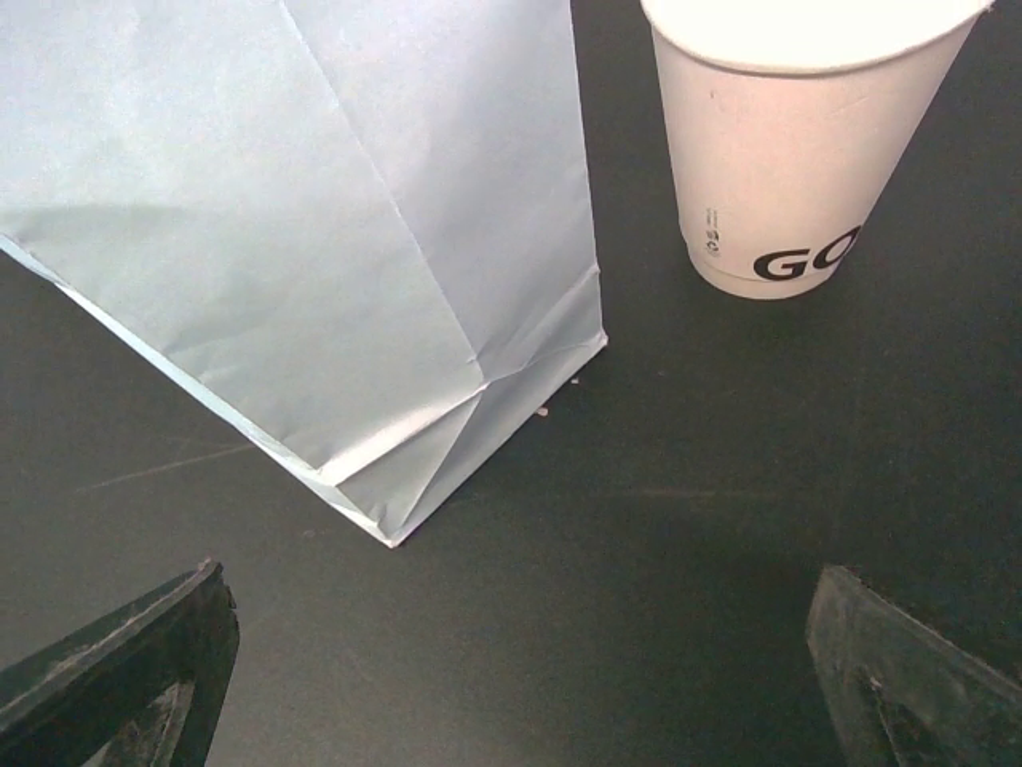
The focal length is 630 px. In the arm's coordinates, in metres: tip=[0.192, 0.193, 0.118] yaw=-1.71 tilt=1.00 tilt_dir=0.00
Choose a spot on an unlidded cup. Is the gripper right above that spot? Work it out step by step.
Unlidded cup: at (796, 99)
Going straight down, the gripper lands at: (596, 679)
Gap right in the picture ≈ 0.068 m
Gap up in the picture ≈ 0.121 m
Picture right, in the arm's axes = (cos(yaw), sin(yaw)) = (cos(-1.71), sin(-1.71)) = (-0.139, -0.990)
Picture up, in the arm's axes = (-sin(yaw), cos(yaw)) = (0.990, -0.139)
Move = gap right * picture right + gap up * picture up = 0.068 * (-0.139, -0.990) + 0.121 * (0.990, -0.139) = (0.110, -0.084) m
Goal = tip + move = (0.192, 0.193) + (0.110, -0.084) = (0.302, 0.109) m
Distance to move = sqrt(0.110^2 + (-0.084)^2) = 0.138 m
Lined up (within 0.02 m)? 0.138 >= 0.02, so no
